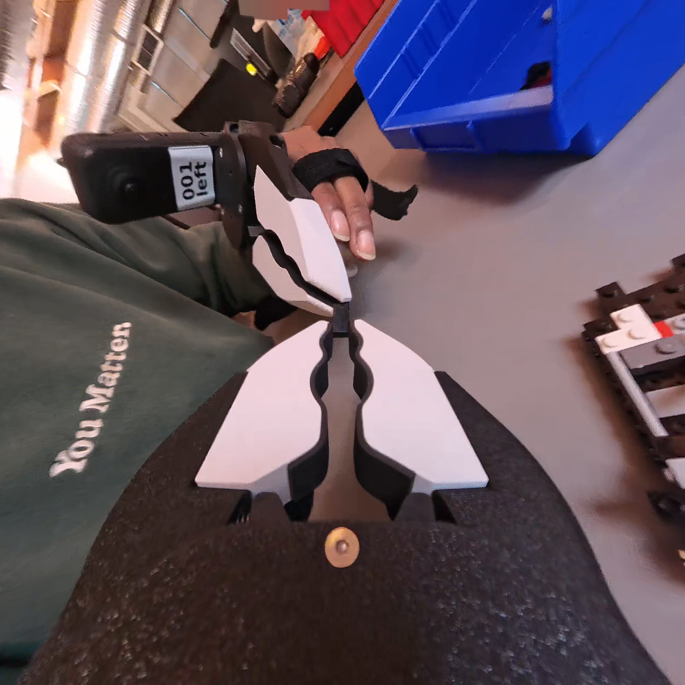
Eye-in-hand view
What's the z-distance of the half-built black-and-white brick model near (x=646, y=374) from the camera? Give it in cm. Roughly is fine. The distance between the lens and the half-built black-and-white brick model near (x=646, y=374) is 11 centimeters.
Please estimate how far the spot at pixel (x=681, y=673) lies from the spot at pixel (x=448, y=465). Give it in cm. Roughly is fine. Between the spot at pixel (x=681, y=673) and the spot at pixel (x=448, y=465), the distance is 9 centimeters.
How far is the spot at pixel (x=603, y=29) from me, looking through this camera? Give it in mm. The depth of the spot at pixel (x=603, y=29) is 124 millimeters.
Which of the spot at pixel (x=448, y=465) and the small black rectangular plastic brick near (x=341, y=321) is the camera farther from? Ranking the spot at pixel (x=448, y=465) and the small black rectangular plastic brick near (x=341, y=321) by depth, the farther comes out as the small black rectangular plastic brick near (x=341, y=321).
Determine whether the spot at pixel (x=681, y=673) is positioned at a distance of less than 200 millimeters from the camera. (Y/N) Y
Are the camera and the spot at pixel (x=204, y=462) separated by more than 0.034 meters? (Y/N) Y
